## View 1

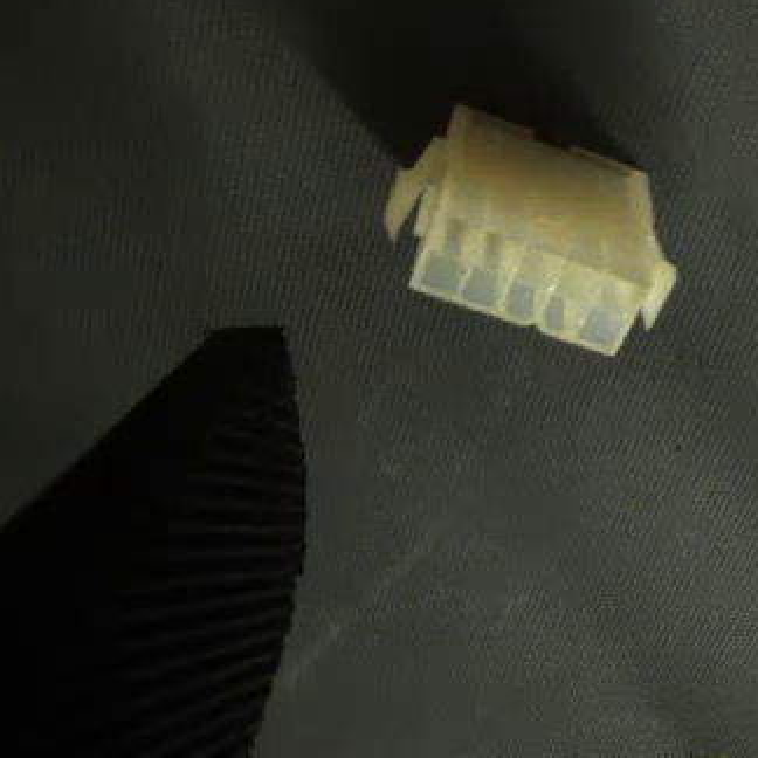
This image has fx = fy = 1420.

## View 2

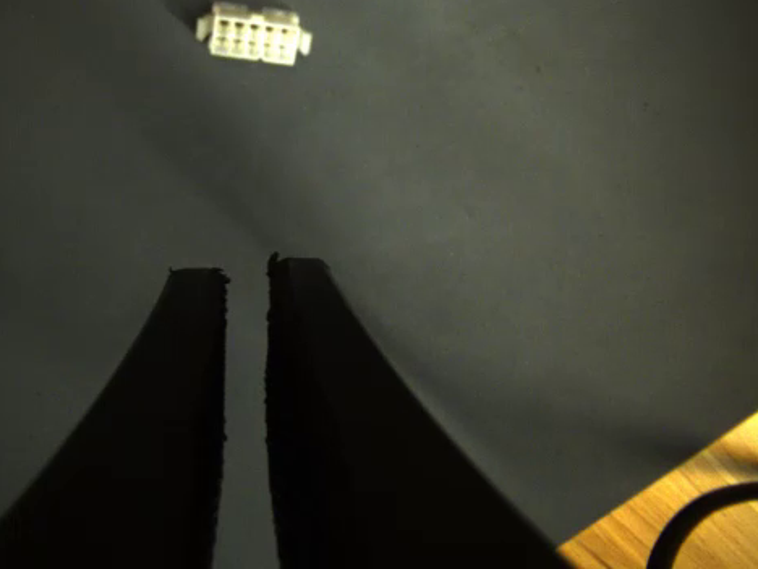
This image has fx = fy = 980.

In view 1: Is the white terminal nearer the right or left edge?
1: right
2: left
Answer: 1
